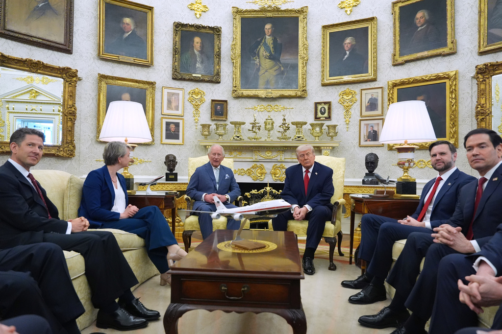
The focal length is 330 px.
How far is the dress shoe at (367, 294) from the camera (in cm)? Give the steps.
Opposite edges: (348, 299), (386, 290)
Physical span parallel to the image plane ≈ 29.5 cm
Apparent span = √((386 - 348)² + (299 - 290)²) = 39 px
Depth = focal length × physical span / apparent span = 330 × 29.5 / 39 = 249.6 cm
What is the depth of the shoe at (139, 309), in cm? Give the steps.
Opposite edges: (120, 300), (152, 321)
Physical span parallel to the image plane ≈ 25.5 cm
Apparent span = √((152 - 120)² + (321 - 300)²) = 38 px
Depth = focal length × physical span / apparent span = 330 × 25.5 / 38 = 221.4 cm
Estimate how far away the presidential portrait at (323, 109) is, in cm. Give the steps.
Opposite edges: (322, 101), (322, 120)
Physical span parallel to the image plane ≈ 30.5 cm
Apparent span = 120 - 101 = 19 px
Depth = focal length × physical span / apparent span = 330 × 30.5 / 19 = 529.7 cm
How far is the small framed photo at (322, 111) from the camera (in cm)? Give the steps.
Opposite edges: (322, 101), (322, 120)
Physical span parallel to the image plane ≈ 30.5 cm
Apparent span = 120 - 101 = 19 px
Depth = focal length × physical span / apparent span = 330 × 30.5 / 19 = 529.7 cm
